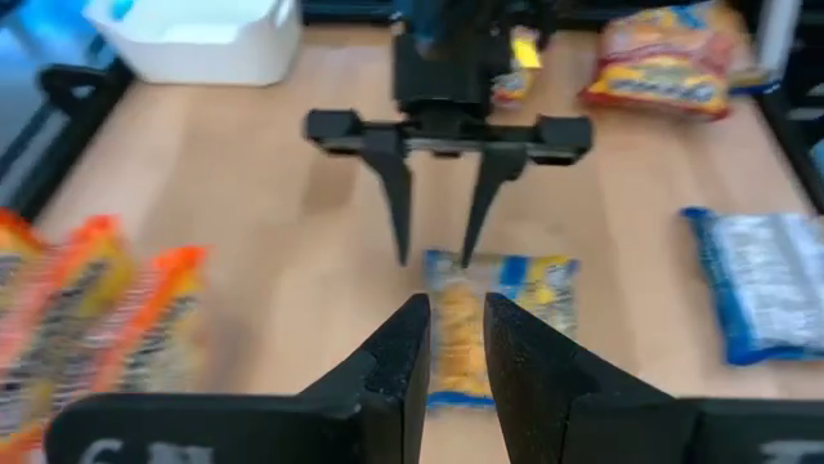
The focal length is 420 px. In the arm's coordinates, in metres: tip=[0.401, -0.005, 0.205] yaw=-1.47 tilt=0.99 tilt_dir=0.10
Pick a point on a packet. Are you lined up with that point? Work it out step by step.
Packet: pixel (461, 328)
Going straight down, the gripper lands at: (434, 453)
Error right in the picture: about 0.019 m
Error up in the picture: about 0.073 m
Picture right, in the arm's axes = (cos(yaw), sin(yaw)) = (cos(-1.47), sin(-1.47)) = (0.101, -0.995)
Picture up, in the arm's axes = (-sin(yaw), cos(yaw)) = (0.995, 0.101)
Move = error right * picture right + error up * picture up = 0.019 * (0.101, -0.995) + 0.073 * (0.995, 0.101) = (0.075, -0.012) m
Target = tip + move = (0.401, -0.005) + (0.075, -0.012) = (0.476, -0.017) m
Length of the move = sqrt(0.075^2 + (-0.012)^2) = 0.076 m
Lined up (within 0.02 m)? 0.076 >= 0.02, so no
